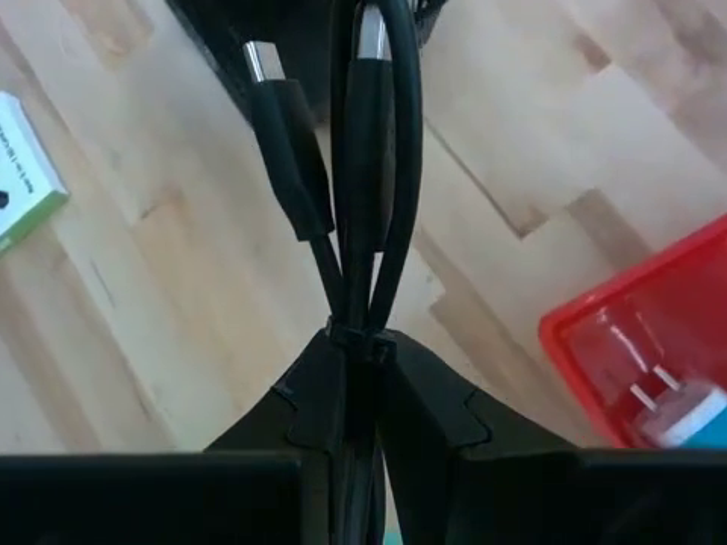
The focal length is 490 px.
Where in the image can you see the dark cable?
(362, 167)

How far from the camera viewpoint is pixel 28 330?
30.2 cm

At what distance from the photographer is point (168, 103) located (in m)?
0.291

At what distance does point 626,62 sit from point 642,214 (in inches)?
2.94

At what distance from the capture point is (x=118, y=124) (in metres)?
0.297

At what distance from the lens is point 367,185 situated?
0.299 ft

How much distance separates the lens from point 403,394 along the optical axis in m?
0.081

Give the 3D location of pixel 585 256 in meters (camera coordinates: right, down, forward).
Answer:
(0.107, -0.008, 0.248)

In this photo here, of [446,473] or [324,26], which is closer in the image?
[446,473]

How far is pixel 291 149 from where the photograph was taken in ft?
0.296

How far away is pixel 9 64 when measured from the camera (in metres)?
0.314

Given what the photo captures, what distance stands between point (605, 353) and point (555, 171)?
91 mm

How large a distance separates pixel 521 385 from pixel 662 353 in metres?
0.063

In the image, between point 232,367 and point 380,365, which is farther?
point 232,367

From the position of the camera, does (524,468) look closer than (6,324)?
Yes

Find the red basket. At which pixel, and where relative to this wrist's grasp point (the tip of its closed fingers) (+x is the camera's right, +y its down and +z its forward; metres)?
(688,348), offset (0.145, 0.017, 0.125)

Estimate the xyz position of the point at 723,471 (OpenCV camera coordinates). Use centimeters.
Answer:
(2.5, 1.4, 3.7)

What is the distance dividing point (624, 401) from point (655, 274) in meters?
0.060

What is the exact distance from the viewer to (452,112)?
262mm
